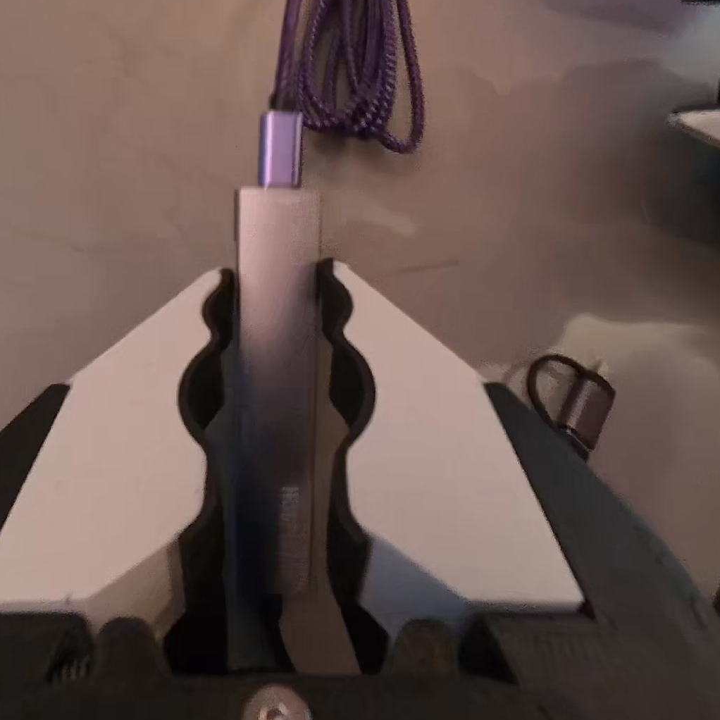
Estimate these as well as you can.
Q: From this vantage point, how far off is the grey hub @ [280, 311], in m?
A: 0.140 metres.
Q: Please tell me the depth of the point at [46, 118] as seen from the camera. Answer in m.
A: 0.136 metres.
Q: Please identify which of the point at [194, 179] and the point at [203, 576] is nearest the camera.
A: The point at [203, 576].
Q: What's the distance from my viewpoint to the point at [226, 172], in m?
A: 0.162 metres.
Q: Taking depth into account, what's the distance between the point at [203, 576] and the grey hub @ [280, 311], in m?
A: 0.078 metres.
